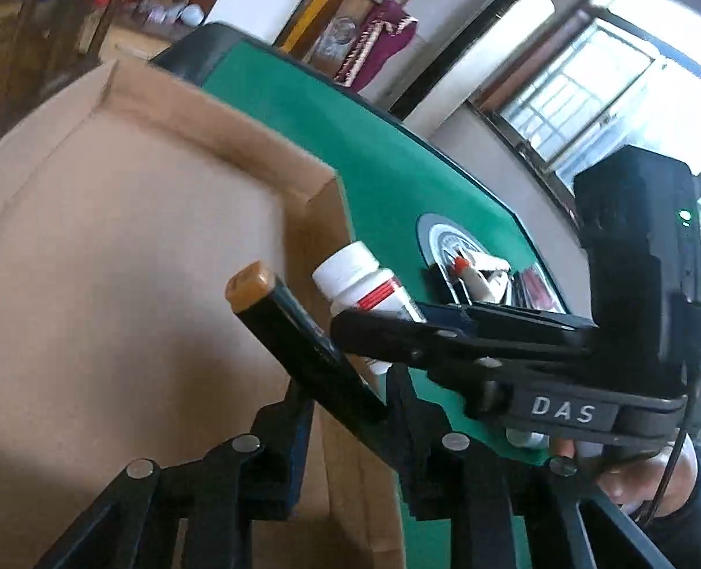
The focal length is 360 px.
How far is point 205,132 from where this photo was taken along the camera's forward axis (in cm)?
23.7

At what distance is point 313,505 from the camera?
14.4 centimetres

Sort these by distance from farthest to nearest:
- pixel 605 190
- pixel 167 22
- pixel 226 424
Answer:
pixel 167 22 → pixel 226 424 → pixel 605 190

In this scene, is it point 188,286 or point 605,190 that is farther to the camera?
point 188,286

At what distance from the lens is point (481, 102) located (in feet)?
6.309

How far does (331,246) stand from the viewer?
0.238 metres

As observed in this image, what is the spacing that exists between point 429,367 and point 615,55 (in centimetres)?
243.2

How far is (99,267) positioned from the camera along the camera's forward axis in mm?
140

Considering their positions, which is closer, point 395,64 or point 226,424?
point 226,424

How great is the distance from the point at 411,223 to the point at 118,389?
0.355 meters

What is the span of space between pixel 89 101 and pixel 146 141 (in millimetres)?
56

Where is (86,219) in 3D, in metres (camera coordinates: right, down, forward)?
(-0.139, -0.034, 0.146)

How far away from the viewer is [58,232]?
0.428 feet

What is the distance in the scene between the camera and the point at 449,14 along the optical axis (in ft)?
5.635

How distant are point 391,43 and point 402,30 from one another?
0.064 m

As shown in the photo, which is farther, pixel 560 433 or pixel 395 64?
pixel 395 64

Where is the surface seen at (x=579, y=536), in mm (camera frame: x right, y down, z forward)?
(45, 50, 46)

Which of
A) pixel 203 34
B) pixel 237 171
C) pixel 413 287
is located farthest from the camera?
pixel 203 34

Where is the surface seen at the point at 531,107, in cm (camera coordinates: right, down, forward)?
(117.4, -114.1, 187.2)

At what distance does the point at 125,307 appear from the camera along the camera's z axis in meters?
0.142

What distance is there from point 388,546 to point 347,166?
1.228 feet

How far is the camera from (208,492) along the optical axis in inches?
2.41

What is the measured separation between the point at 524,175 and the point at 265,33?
1705 mm
